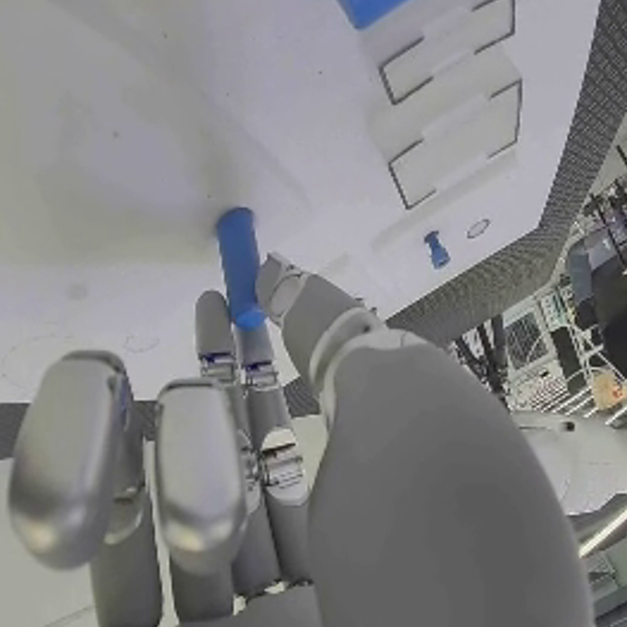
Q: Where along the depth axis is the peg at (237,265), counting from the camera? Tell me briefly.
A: 0.130 m from the camera.
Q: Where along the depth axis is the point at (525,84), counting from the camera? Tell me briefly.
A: 0.133 m from the camera.
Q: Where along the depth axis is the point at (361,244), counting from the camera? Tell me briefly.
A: 0.215 m from the camera.
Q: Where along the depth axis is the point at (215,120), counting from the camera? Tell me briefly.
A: 0.111 m from the camera.
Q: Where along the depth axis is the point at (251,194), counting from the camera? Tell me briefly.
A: 0.147 m from the camera.
